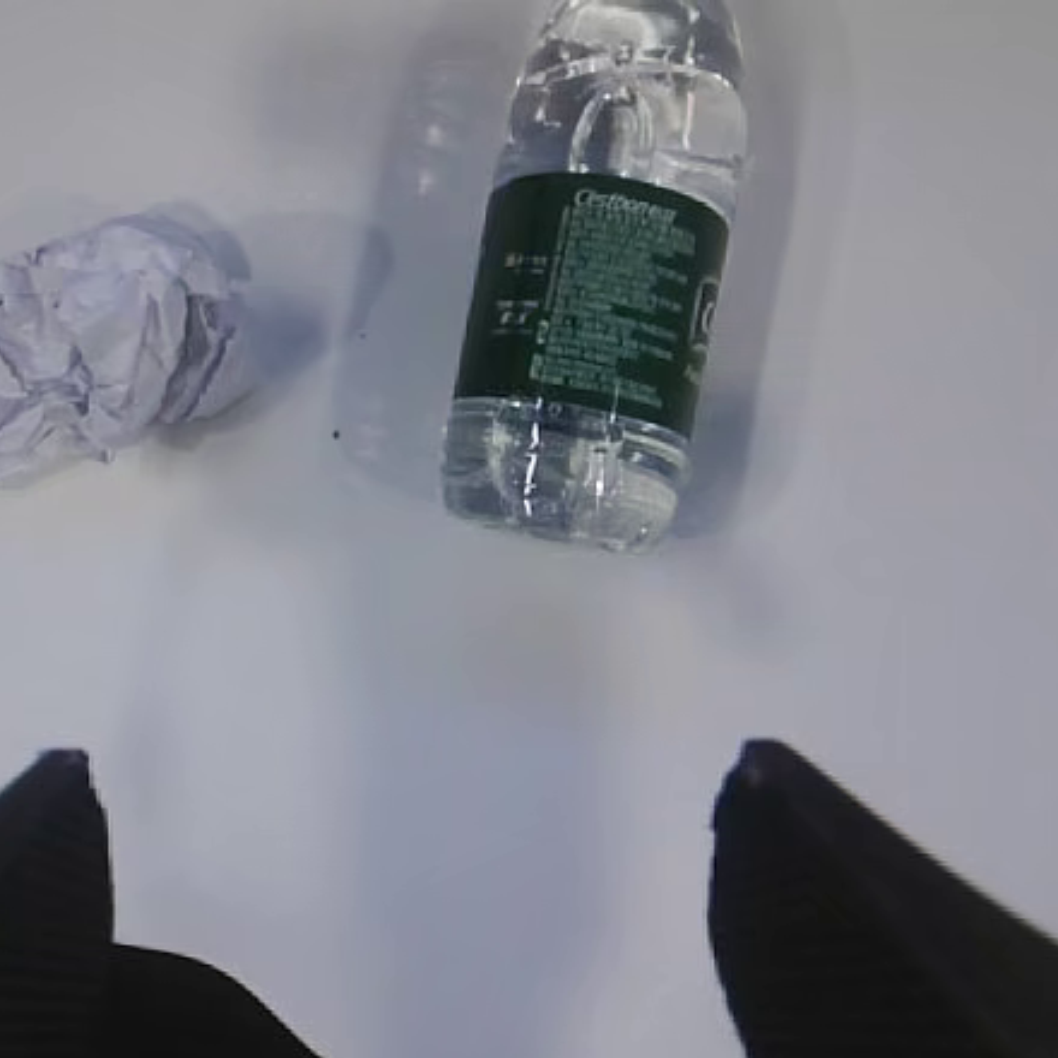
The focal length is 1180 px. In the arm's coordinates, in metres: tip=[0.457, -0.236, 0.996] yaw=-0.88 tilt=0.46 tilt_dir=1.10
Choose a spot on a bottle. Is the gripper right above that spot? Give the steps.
Bottle: at (602, 289)
Going straight down, the gripper lands at: (535, 619)
Error right in the picture ≈ 0.019 m
Error up in the picture ≈ 0.079 m
Picture right, in the arm's axes = (cos(yaw), sin(yaw)) = (cos(-0.88), sin(-0.88)) = (0.637, -0.771)
Picture up, in the arm's axes = (-sin(yaw), cos(yaw)) = (0.771, 0.637)
Move = error right · picture right + error up · picture up = 0.019 · (0.637, -0.771) + 0.079 · (0.771, 0.637) = (0.073, 0.036) m
Goal = tip + move = (0.457, -0.236) + (0.073, 0.036) = (0.530, -0.200) m
Length of the move = √(0.073² + 0.036²) = 0.081 m
Lined up (within 0.02 m)? 0.081 ≥ 0.02, so no
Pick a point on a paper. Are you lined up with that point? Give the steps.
Paper: at (87, 349)
Going straight down, the gripper lands at: (535, 619)
Error right in the picture ≈ -0.105 m
Error up in the picture ≈ 0.070 m
Picture right, in the arm's axes = (cos(yaw), sin(yaw)) = (cos(-0.88), sin(-0.88)) = (0.637, -0.771)
Picture up, in the arm's axes = (-sin(yaw), cos(yaw)) = (0.771, 0.637)
Move = error right · picture right + error up · picture up = -0.105 · (0.637, -0.771) + 0.070 · (0.771, 0.637) = (-0.013, 0.126) m
Goal = tip + move = (0.457, -0.236) + (-0.013, 0.126) = (0.444, -0.110) m
Length of the move = √((-0.013)² + 0.126²) = 0.127 m
Lined up (within 0.02 m)? 0.127 ≥ 0.02, so no
